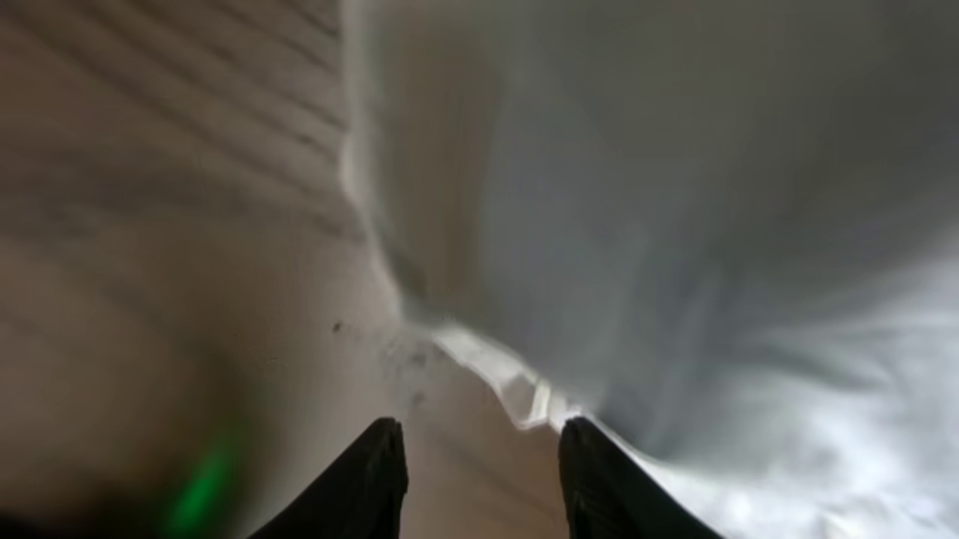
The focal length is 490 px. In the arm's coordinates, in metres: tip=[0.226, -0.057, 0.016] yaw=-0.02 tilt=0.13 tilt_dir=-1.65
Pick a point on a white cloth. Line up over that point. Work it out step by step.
White cloth: pixel (651, 172)
Spot straight below the gripper: (480, 339)
Error right in the image ≈ 0.033 m
Error up in the image ≈ 0.045 m
Image right, in the arm's axes = (cos(yaw), sin(yaw)) = (cos(-0.02), sin(-0.02)) = (1.000, -0.020)
Image up, in the arm's axes = (-sin(yaw), cos(yaw)) = (0.020, 1.000)
Move = error right × image right + error up × image up = 0.033 × (1.000, -0.020) + 0.045 × (0.020, 1.000) = (0.034, 0.044) m
New position = tip + move = (0.226, -0.057) + (0.034, 0.044) = (0.260, -0.013) m
Length of the move = √(0.034² + 0.044²) = 0.056 m
Lined up before moving (within 0.02 m)? 0.056 ≥ 0.02, so no
